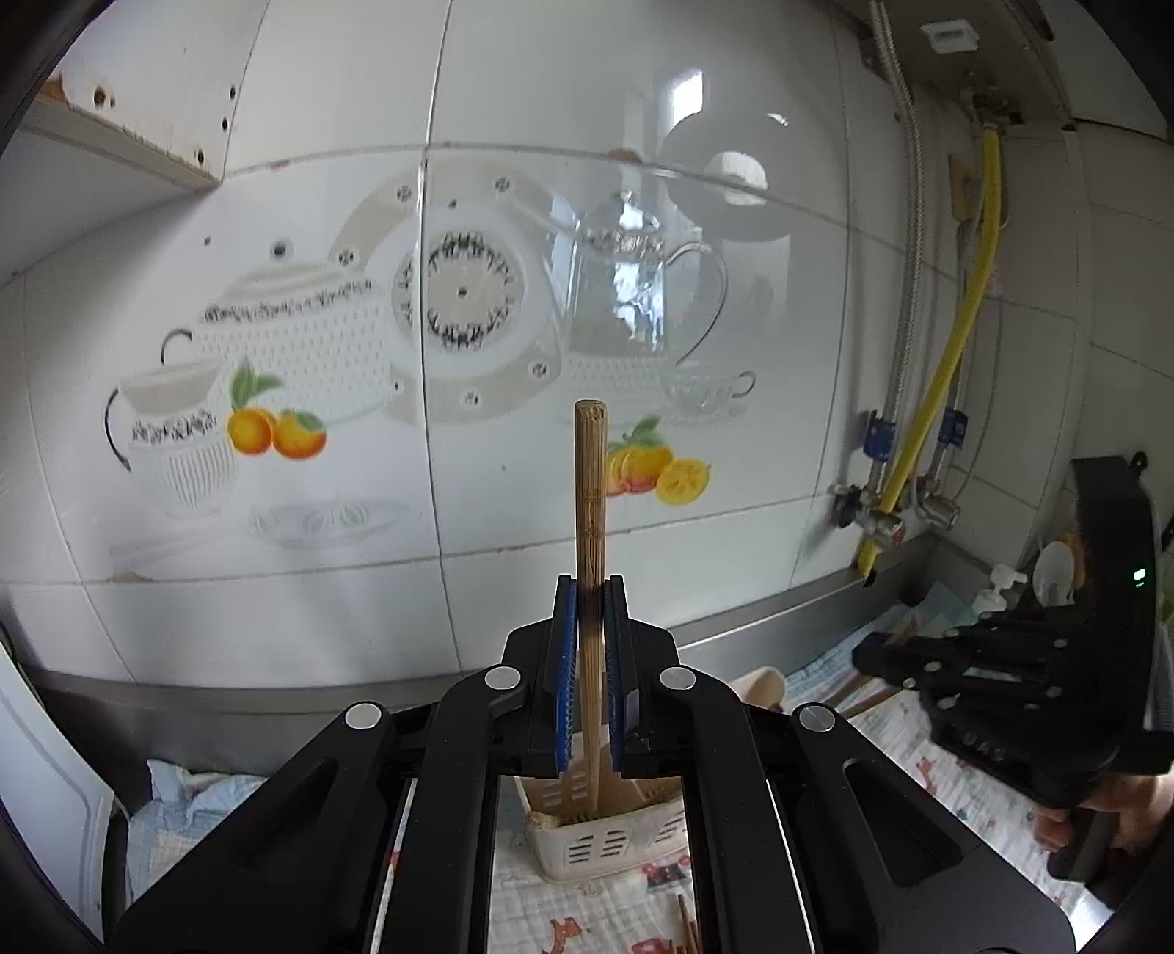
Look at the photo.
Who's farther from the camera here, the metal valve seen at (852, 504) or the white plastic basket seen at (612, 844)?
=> metal valve
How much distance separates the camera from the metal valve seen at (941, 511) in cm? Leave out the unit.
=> 39.9
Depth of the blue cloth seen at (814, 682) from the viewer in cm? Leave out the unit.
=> 44.0
